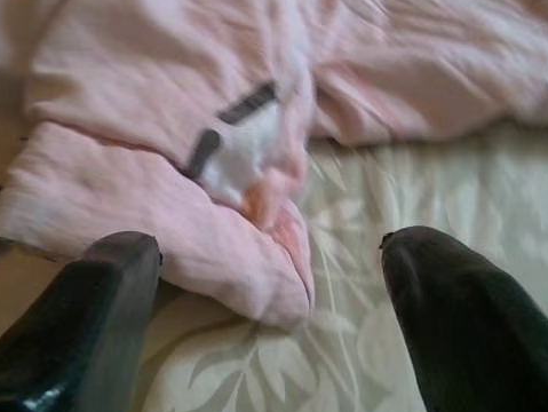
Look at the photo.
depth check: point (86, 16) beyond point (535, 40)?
No
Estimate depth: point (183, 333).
21.1 cm
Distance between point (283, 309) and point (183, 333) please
4.8 cm
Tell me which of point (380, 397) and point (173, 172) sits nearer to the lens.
Point (173, 172)
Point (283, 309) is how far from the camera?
21.2 cm
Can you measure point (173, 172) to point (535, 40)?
29.9 cm
